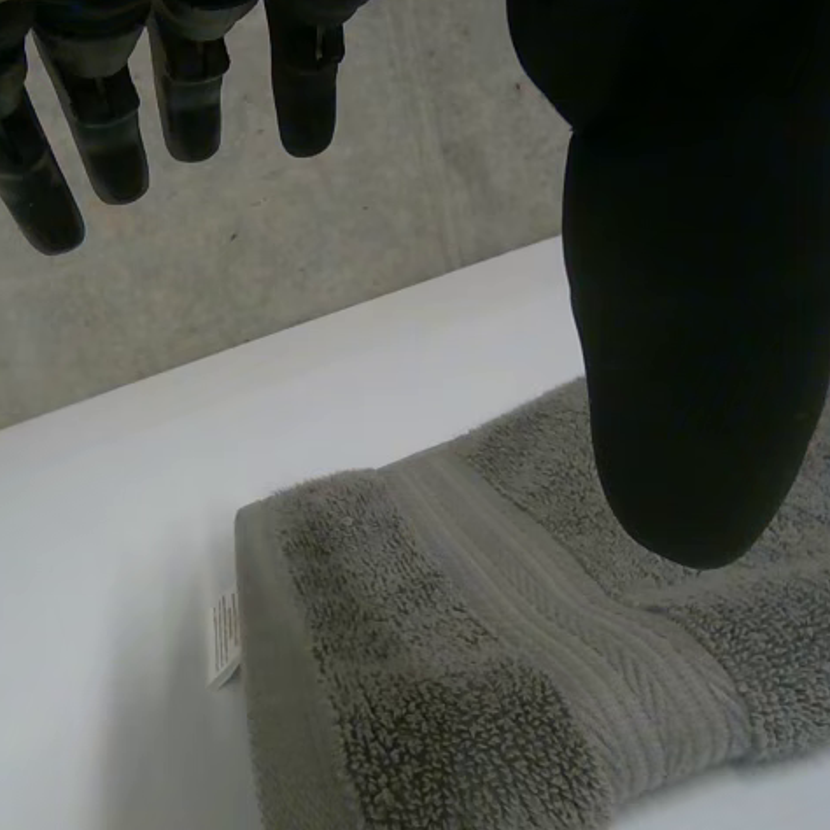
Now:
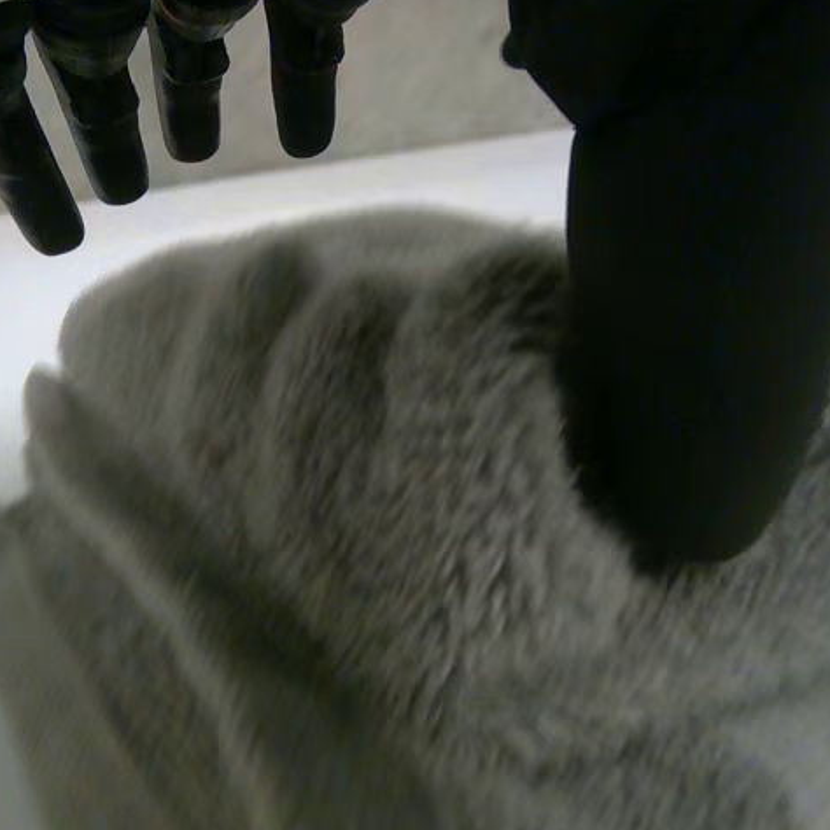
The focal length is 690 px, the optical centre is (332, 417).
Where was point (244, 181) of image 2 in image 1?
[500, 222]
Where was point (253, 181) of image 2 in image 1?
[508, 221]
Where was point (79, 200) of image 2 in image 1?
[360, 260]
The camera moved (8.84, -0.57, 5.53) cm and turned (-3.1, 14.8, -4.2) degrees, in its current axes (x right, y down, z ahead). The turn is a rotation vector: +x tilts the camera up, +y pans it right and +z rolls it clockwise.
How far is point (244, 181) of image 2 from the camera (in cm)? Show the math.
In image 1: (500, 222)
Lens distortion: small
Without the rotation = (500, 222) rotated by (3.1, -14.8, 4.2) degrees = (335, 194)
Disparity in x = 335 - 244 = 91 px
Pixels from centre = 335 - 332 = 3 px
Depth = (focal length * move right - pixels from centre * move ahead) / disparity = (690 * 8.84 - 3 * 5.53) / 91 = (6099.6 - 16.59) / 91 = 6083.01 / 91 = 66.8 cm
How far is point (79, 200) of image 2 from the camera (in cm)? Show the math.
In image 1: (360, 260)
Lens distortion: small
Without the rotation = (360, 260) rotated by (3.1, -14.8, 4.2) degrees = (192, 212)
Disparity in x = 192 - 79 = 113 px
Pixels from centre = 192 - 332 = -140 px
Depth = (focal length * move right - pixels from centre * move ahead) / disparity = (690 * 8.84 - (-140) * 5.53) / 113 = (6099.6 - (-774.2)) / 113 = 6873.8 / 113 = 60.8 cm
